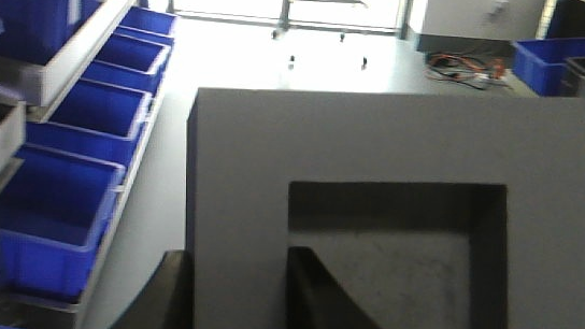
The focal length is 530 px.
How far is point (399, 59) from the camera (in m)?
3.362
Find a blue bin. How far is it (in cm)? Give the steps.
Pixel: (48, 185)
Edges: (17, 292), (68, 154)
Span in the image = √((68 − 17)² + (292 − 154)²) = 147 px
Physical span ≈ 36.3 cm
Distance from the camera = focal length × physical span / span in the image = 530 × 36.3 / 147 = 130.9 cm
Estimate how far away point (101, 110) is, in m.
1.780
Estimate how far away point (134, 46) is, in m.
2.178
